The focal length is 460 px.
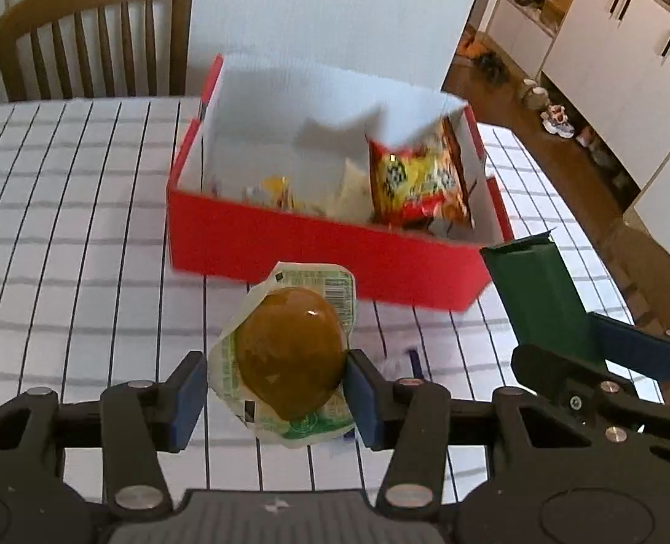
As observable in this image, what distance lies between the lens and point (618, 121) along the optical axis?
1.880 m

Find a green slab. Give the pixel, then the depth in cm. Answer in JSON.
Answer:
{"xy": [541, 300], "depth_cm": 18.0}

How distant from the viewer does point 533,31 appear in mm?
2306

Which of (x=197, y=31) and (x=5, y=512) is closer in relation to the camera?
(x=5, y=512)

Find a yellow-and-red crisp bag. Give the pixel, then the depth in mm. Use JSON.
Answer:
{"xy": [421, 187], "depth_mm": 379}

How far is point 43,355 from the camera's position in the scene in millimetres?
310

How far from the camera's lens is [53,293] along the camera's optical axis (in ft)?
1.126

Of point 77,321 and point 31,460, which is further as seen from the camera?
point 77,321

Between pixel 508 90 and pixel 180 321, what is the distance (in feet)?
8.580

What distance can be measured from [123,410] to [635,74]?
94.77 inches

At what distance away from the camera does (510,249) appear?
187 millimetres

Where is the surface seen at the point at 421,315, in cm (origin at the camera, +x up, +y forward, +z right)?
(-4.0, 42.4, 8.1)

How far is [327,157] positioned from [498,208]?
0.219m

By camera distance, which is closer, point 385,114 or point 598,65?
point 385,114

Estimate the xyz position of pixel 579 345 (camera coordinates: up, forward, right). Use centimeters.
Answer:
(-3.3, 18.0, 10.8)

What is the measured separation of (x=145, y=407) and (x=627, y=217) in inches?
92.98

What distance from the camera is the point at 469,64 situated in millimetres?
2519

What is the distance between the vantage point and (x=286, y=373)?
14.2 centimetres

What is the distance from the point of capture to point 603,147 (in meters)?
2.121
